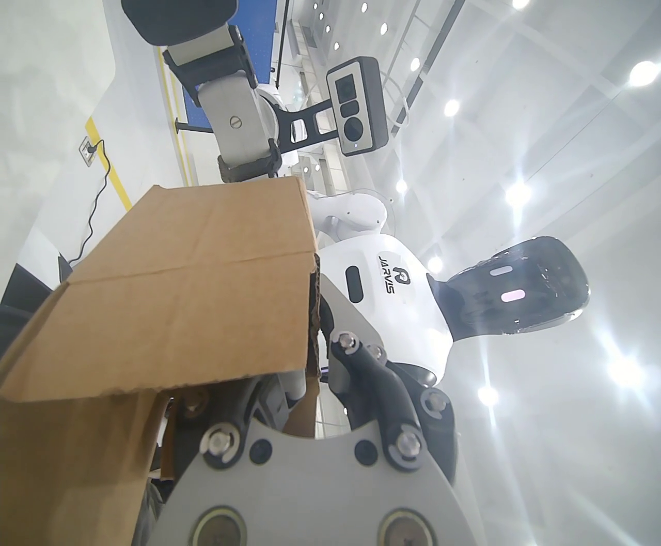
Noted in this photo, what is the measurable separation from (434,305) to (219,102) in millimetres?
413

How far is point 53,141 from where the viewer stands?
31.4 centimetres

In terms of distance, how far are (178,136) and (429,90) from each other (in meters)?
4.404

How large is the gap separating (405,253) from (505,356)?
409.2 centimetres

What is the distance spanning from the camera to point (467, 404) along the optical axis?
3930mm

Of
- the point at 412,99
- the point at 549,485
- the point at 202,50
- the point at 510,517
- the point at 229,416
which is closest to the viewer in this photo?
the point at 229,416

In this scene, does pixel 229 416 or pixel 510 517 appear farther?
pixel 510 517

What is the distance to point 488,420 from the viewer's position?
11.844 feet

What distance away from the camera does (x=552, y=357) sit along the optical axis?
2.909m

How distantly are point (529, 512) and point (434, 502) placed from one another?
16.989ft

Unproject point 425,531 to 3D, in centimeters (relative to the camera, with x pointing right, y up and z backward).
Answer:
(2.1, -4.9, -4.4)

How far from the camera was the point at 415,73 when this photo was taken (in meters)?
4.436

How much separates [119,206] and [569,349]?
472.0 centimetres

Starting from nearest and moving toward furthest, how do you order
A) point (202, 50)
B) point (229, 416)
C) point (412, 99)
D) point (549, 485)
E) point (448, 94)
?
point (229, 416)
point (202, 50)
point (549, 485)
point (448, 94)
point (412, 99)

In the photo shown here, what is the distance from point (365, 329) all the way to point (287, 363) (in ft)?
0.140

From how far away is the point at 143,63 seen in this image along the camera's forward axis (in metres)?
1.838

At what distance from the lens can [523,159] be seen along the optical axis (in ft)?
10.792

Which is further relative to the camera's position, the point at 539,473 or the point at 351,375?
the point at 539,473

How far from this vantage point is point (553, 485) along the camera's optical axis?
2726mm

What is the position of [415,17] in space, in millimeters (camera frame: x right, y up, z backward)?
(1819, 4729, -4122)

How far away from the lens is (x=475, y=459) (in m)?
3.749

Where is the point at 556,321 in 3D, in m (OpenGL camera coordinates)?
(0.417, -0.075, -0.405)
